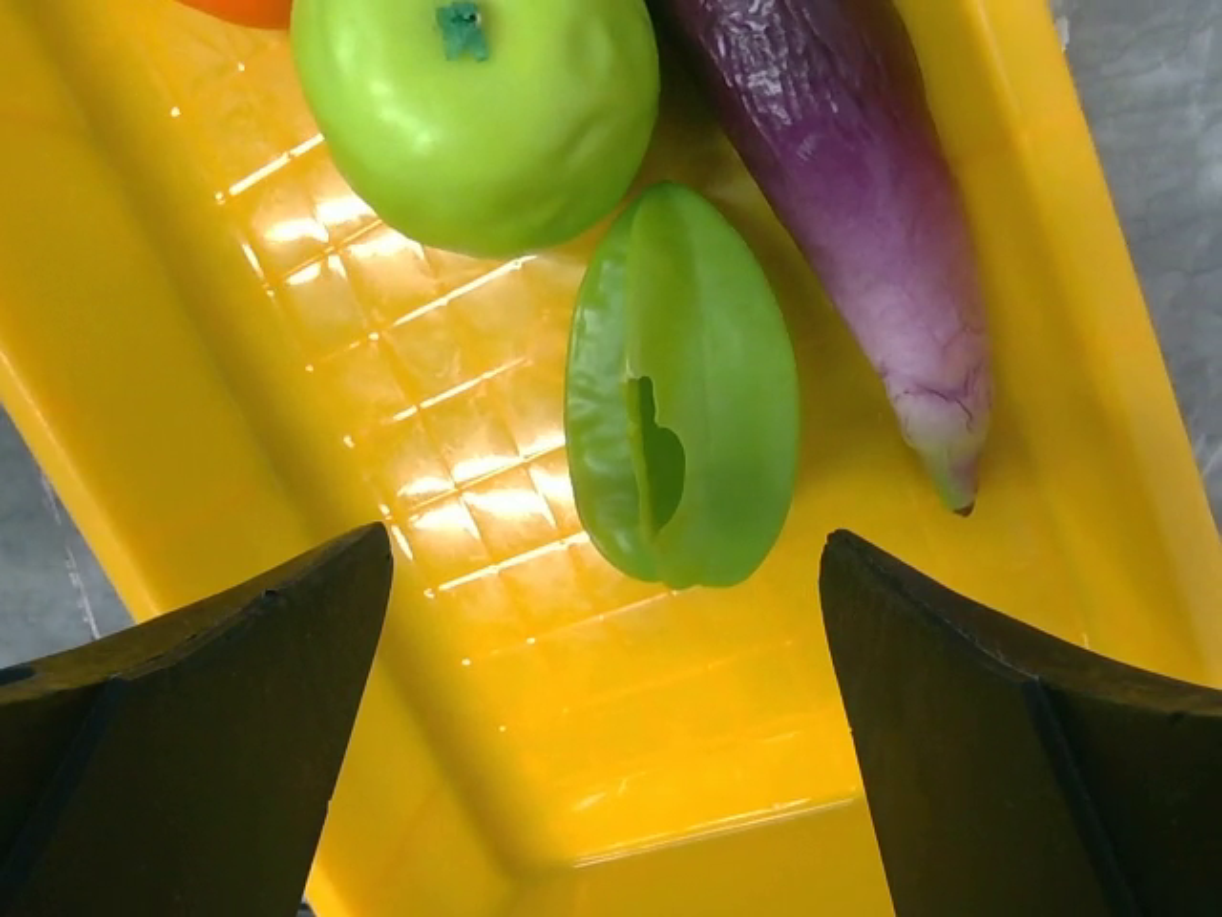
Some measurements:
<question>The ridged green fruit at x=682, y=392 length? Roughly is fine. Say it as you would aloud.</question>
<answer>Ten centimetres</answer>
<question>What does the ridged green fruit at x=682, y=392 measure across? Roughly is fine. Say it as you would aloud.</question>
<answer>Five centimetres</answer>
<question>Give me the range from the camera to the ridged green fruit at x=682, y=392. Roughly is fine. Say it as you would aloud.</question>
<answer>Seventeen centimetres</answer>
